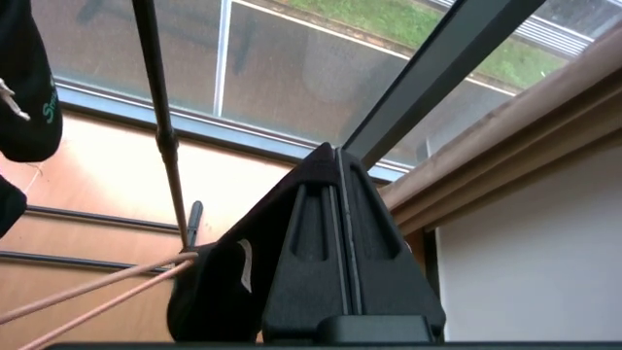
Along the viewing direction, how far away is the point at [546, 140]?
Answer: 79.9 cm
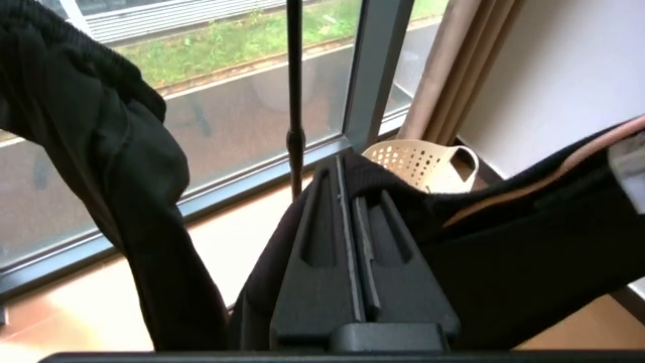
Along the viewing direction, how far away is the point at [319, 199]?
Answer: 11.3 cm
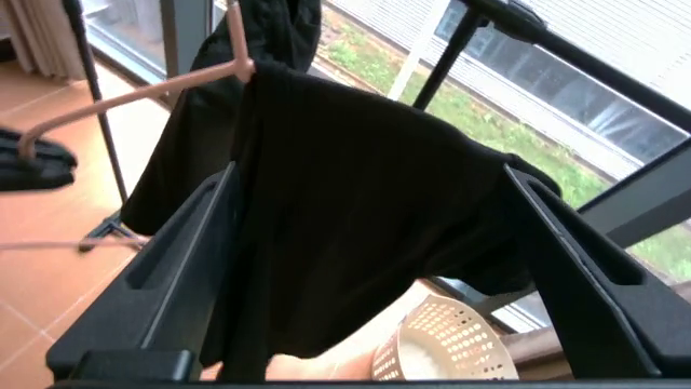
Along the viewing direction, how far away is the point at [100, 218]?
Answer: 122.4 cm
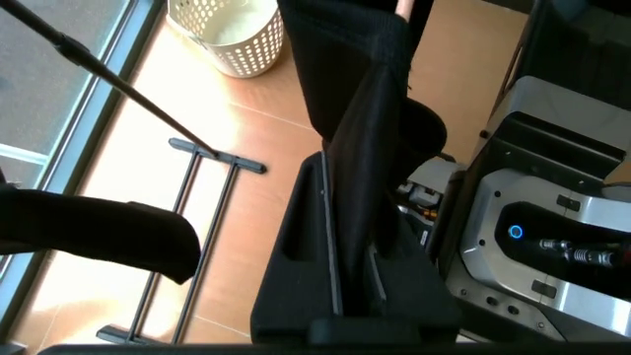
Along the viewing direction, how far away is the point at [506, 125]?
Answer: 40.4 cm
